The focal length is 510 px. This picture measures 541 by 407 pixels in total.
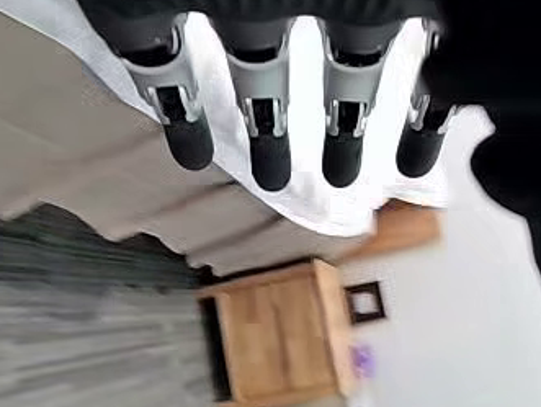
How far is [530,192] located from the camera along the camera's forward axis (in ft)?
0.242

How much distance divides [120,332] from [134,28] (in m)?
1.158

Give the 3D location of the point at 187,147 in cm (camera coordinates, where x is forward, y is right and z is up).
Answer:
(16.4, -2.6, 1.7)

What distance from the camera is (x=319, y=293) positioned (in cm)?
143.4

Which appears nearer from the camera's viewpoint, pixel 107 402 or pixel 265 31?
pixel 265 31

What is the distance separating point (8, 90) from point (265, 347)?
1.146 m

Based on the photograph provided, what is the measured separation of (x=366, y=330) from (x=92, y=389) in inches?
37.51

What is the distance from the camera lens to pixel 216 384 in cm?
154.3

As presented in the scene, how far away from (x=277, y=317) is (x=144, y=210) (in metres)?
0.814

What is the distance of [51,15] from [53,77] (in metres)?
0.077

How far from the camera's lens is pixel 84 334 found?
1.055 m

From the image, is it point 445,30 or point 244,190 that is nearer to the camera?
point 445,30

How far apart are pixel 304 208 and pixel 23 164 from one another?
0.419m

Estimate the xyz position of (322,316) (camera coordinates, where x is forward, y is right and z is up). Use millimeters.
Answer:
(1422, 149, -323)

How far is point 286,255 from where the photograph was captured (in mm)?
1398

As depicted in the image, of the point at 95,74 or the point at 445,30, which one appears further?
the point at 95,74

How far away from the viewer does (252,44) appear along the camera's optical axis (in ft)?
0.418

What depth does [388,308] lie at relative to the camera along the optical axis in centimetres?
166.5

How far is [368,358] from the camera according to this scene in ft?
5.462

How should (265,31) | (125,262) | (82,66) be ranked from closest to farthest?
(265,31)
(82,66)
(125,262)

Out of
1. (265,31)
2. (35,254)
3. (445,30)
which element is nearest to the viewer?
(445,30)

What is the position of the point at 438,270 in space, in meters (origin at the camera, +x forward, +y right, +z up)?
(1.628, 0.553, -0.220)

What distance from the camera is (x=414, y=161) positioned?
18.6 cm
